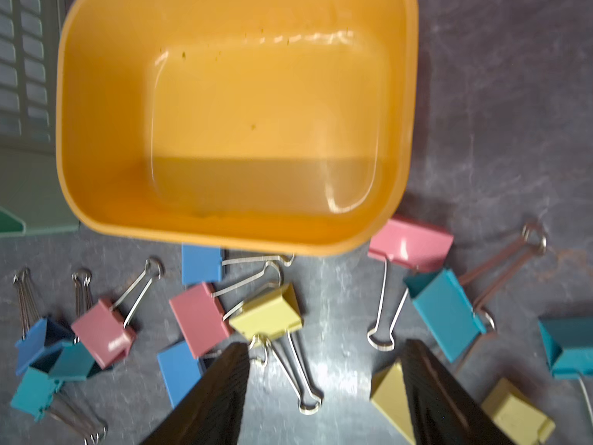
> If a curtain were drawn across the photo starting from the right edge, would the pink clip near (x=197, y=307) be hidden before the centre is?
no
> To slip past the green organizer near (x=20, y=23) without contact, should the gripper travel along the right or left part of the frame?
right
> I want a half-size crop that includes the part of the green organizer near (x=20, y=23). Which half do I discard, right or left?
right
